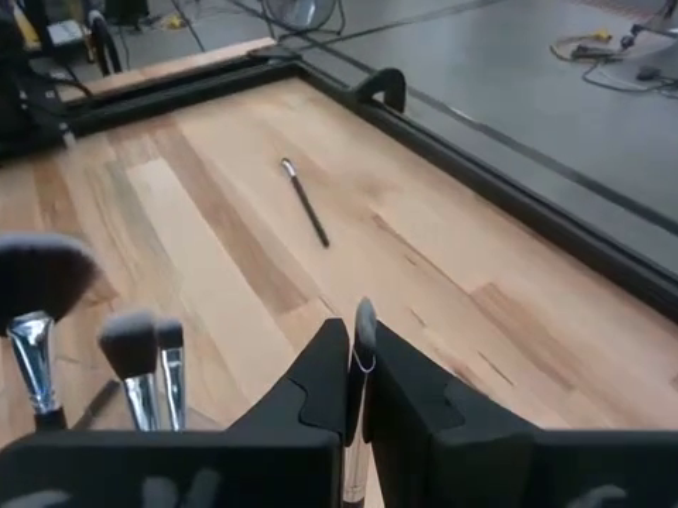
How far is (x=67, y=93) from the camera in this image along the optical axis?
22.24 inches

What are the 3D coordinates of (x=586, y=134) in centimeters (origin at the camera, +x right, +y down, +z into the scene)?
(115.3, -55.7, 220.8)

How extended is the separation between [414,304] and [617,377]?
5.12 inches

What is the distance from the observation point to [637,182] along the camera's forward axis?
192.0cm

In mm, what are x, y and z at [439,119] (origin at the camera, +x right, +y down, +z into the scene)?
(505, -680, 2351)

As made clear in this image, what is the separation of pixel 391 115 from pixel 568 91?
2.452m

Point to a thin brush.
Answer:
(360, 328)

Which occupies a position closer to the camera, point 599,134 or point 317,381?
point 317,381

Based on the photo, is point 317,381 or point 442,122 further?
point 442,122

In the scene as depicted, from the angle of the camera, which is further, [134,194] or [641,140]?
[641,140]

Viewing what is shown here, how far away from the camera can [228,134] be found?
52.1cm

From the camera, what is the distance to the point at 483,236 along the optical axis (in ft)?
1.265

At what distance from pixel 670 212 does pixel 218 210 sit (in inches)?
75.52

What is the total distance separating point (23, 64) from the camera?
480 millimetres

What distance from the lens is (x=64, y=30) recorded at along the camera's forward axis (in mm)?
2977

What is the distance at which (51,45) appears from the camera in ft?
9.360

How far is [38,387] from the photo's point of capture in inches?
7.58

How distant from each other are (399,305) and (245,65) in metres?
0.466
